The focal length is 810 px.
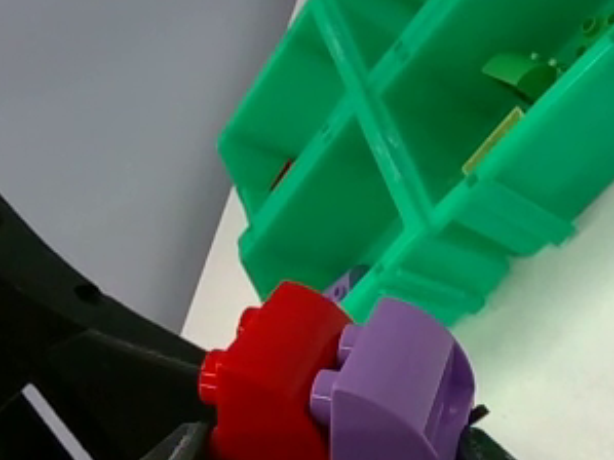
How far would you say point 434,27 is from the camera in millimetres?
451

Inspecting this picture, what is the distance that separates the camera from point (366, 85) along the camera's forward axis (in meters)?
0.480

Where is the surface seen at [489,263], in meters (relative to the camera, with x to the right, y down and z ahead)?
(0.099, 0.019, 0.436)

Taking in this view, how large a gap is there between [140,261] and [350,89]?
35.4 cm

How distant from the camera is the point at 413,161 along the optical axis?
431mm

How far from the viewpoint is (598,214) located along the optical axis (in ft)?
1.373

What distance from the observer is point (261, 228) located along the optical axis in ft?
1.723

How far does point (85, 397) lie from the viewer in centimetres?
19.8

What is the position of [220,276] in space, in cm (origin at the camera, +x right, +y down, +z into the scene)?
(-7.7, 4.2, 72.9)

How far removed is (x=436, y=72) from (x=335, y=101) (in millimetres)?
153

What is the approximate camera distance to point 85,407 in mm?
199

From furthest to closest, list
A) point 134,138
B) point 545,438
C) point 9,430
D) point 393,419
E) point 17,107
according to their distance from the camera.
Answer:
point 134,138, point 17,107, point 545,438, point 9,430, point 393,419

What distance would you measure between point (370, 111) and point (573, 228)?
128mm

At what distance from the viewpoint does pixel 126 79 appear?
0.744 metres

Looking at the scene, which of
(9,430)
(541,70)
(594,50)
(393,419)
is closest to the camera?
(393,419)

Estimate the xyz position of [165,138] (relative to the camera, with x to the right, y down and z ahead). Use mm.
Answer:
(-130, -83, 768)

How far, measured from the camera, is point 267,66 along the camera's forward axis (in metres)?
0.592

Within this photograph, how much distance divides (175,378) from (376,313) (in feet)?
0.221

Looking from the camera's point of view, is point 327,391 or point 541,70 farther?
point 541,70

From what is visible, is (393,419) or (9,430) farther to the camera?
(9,430)

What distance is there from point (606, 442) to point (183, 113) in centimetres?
52.4

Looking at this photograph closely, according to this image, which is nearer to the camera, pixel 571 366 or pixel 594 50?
pixel 594 50

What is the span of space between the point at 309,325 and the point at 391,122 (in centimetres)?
32.7
